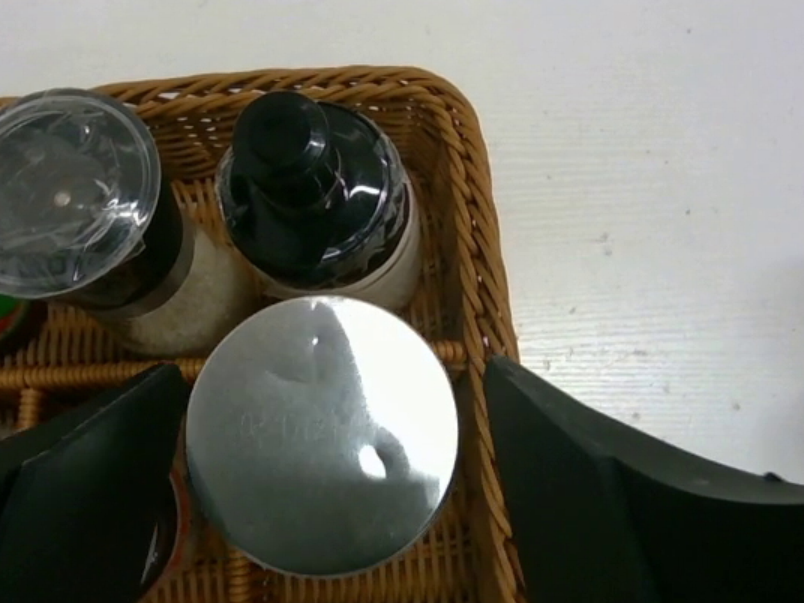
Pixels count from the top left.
The physical width of the silver-lidded spice jar near (324, 431) comes out to 54 mm.
The black-topped bottle near (314, 191) appears at a camera distance of 161 mm.
